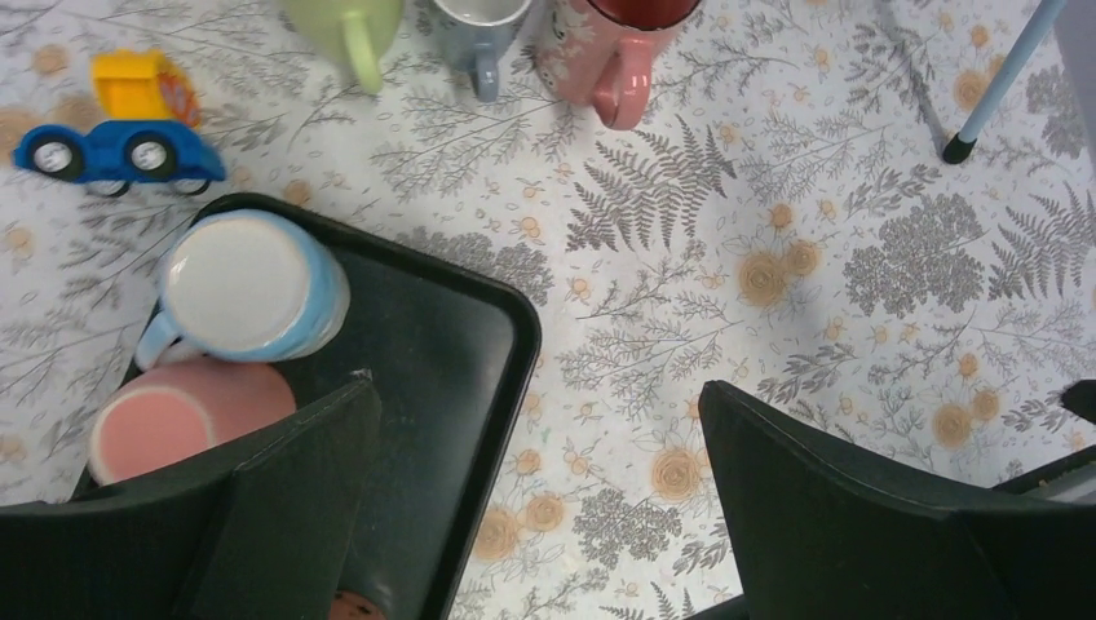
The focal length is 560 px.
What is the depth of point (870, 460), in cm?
8.9
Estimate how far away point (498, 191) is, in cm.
41.5
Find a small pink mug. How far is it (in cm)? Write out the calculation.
Position in the image: (199, 401)
Edges: (91, 445), (275, 371)
Size in pixels = sqrt((275 - 91)**2 + (445 - 371)**2) = 198 px
Actual size ~ 10.5 cm
Distance = focal length * actual size / size in pixels = 560 * 10.5 / 198 = 29.7 cm
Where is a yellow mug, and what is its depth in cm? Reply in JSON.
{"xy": [359, 31], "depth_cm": 31.4}
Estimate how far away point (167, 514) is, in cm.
6.6
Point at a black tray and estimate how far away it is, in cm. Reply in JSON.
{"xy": [440, 335], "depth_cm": 40.0}
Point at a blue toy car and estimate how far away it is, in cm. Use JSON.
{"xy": [135, 151], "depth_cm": 31.6}
